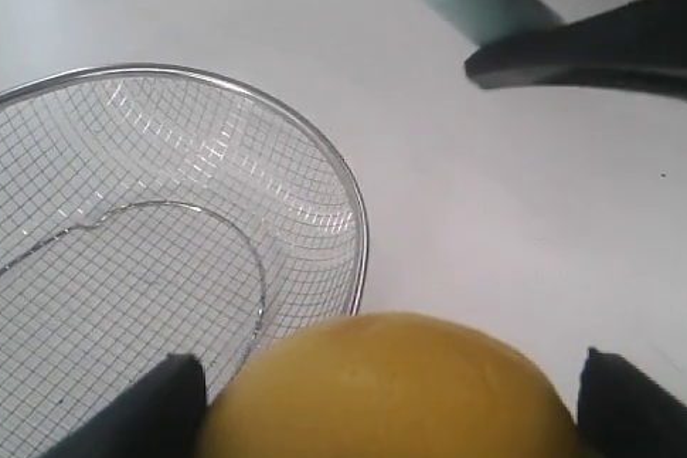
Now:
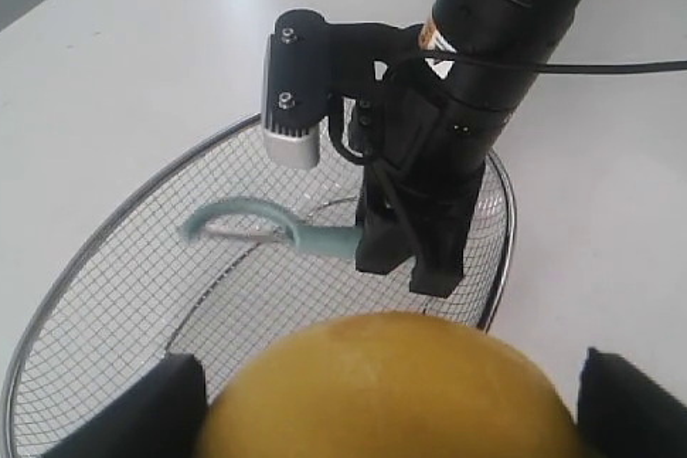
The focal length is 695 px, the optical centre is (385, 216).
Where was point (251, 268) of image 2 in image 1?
[14, 287]
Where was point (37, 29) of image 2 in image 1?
out of view
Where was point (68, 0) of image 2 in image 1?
out of view
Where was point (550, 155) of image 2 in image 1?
[393, 166]
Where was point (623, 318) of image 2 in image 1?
hidden
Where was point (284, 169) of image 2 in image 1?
[68, 159]
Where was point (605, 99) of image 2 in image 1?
[449, 111]
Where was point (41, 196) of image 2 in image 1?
out of view
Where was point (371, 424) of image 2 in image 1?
moved
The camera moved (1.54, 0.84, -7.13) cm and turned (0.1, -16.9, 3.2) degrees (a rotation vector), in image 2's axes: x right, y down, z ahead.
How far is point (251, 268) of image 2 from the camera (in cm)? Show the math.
In image 1: (14, 287)
Lens distortion: small
Without the rotation = (14, 287) rotated by (-0.1, 16.9, -3.2) degrees = (251, 294)
Parallax in y = 294 - 268 = 26 px
Pixels from centre = 294 - 216 = 78 px
Depth = (focal length * move down - pixels from centre * move ahead) / parallax = (695 * 0.84 - 78 * (-7.13)) / 26 = (583.8 - (-556.14)) / 26 = 1139.94 / 26 = 43.8 cm
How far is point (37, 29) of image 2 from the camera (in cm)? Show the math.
In image 1: out of view, so can't triangulate
Depth ~ 63.6 cm
